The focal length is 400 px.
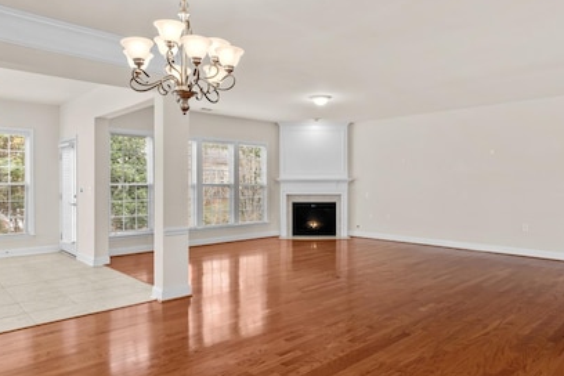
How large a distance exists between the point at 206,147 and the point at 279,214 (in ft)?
7.64

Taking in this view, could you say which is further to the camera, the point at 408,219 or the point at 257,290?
the point at 408,219

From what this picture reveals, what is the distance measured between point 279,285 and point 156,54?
298 centimetres

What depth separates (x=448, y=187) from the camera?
7.59 meters

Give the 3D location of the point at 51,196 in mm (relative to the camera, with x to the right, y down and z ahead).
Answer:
(-4158, 163, 7322)

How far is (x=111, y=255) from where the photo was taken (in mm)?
6891

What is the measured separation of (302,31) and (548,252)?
5.53m

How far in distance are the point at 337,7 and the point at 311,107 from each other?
4143 mm

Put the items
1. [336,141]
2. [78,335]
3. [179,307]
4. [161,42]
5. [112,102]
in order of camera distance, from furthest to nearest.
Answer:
[336,141] > [112,102] > [179,307] > [78,335] > [161,42]

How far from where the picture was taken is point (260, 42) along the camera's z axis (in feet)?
12.9

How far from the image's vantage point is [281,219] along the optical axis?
9157 mm

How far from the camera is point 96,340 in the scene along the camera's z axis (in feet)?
10.7

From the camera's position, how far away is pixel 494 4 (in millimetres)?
3094

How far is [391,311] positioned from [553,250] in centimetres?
410

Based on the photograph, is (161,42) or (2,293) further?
(2,293)

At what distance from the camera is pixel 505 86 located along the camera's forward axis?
5626 millimetres

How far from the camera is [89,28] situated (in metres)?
3.63

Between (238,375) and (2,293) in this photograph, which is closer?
(238,375)

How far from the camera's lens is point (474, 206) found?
23.7ft

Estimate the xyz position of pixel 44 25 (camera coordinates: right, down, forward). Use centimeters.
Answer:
(-201, -138, 344)

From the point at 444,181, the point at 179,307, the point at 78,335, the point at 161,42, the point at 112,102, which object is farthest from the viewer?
the point at 444,181

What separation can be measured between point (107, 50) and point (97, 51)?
9 cm

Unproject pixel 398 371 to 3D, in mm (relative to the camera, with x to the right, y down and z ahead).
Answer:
(793, 1240, 2684)
